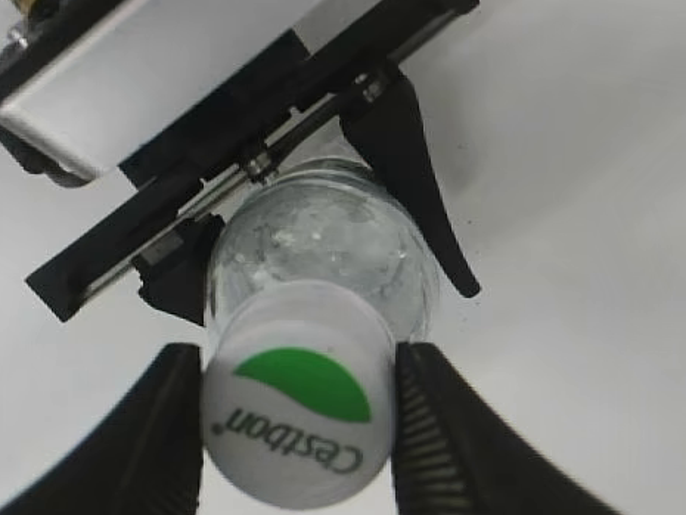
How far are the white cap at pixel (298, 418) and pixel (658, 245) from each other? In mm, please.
approx. 207mm
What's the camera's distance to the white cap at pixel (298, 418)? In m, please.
approx. 0.100m
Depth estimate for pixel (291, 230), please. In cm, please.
approx. 15.5cm
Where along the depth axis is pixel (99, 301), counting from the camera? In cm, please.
approx. 29.2cm
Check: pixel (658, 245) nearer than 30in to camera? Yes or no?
yes
